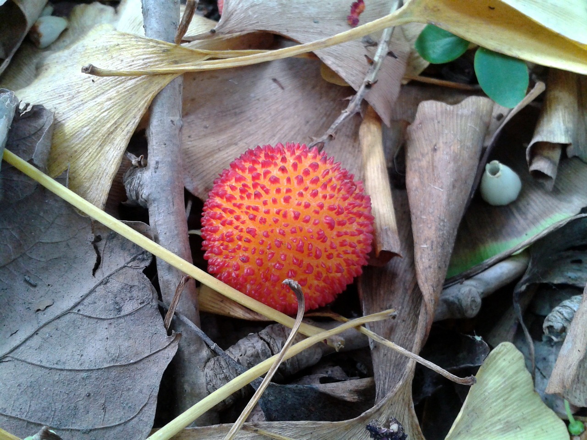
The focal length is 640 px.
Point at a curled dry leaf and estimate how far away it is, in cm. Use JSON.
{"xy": [440, 181], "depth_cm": 9.1}
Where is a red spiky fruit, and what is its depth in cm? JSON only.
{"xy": [286, 226], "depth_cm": 8.2}
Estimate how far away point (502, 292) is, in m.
0.095
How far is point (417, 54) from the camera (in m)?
0.102
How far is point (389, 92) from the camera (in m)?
0.098
